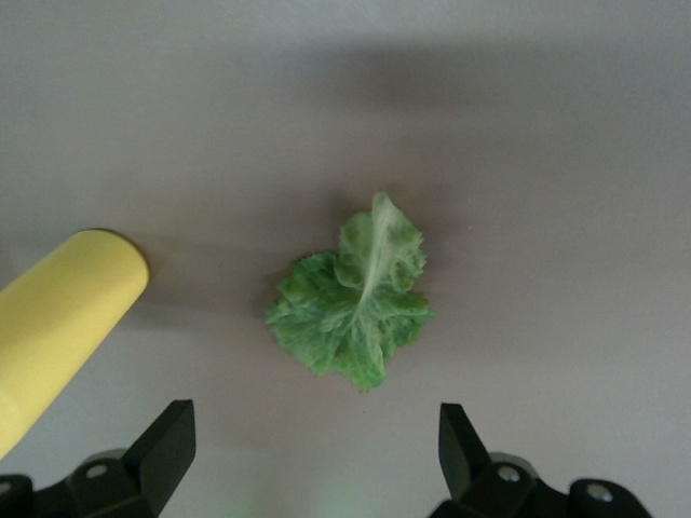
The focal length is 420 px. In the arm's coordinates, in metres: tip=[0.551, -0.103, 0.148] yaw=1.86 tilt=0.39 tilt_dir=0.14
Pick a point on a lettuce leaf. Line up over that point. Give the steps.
Lettuce leaf: at (347, 310)
Spot straight below the gripper: (343, 246)
Offset right in the picture ≈ 0.003 m
Offset up in the picture ≈ -0.047 m
Picture right, in the arm's axes = (cos(yaw), sin(yaw)) = (cos(1.86), sin(1.86)) = (-0.285, 0.958)
Picture up, in the arm's axes = (-sin(yaw), cos(yaw)) = (-0.958, -0.285)
Move = offset right * picture right + offset up * picture up = 0.003 * (-0.285, 0.958) + (-0.047) * (-0.958, -0.285) = (0.044, 0.016) m
Target = tip + move = (0.551, -0.103) + (0.044, 0.016) = (0.595, -0.087) m
Distance to move = sqrt(0.044^2 + 0.016^2) = 0.047 m
Already lined up (within 0.02 m)? 0.047 >= 0.02, so no
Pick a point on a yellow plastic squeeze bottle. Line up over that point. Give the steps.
Yellow plastic squeeze bottle: at (61, 308)
Spot straight below the gripper: (343, 246)
Offset right in the picture ≈ -0.164 m
Offset up in the picture ≈ -0.011 m
Picture right, in the arm's axes = (cos(yaw), sin(yaw)) = (cos(1.86), sin(1.86)) = (-0.285, 0.958)
Picture up, in the arm's axes = (-sin(yaw), cos(yaw)) = (-0.958, -0.285)
Move = offset right * picture right + offset up * picture up = -0.164 * (-0.285, 0.958) + (-0.011) * (-0.958, -0.285) = (0.057, -0.154) m
Target = tip + move = (0.551, -0.103) + (0.057, -0.154) = (0.608, -0.257) m
Distance to move = sqrt(0.057^2 + (-0.154)^2) = 0.164 m
Already lined up (within 0.02 m)? 0.164 >= 0.02, so no
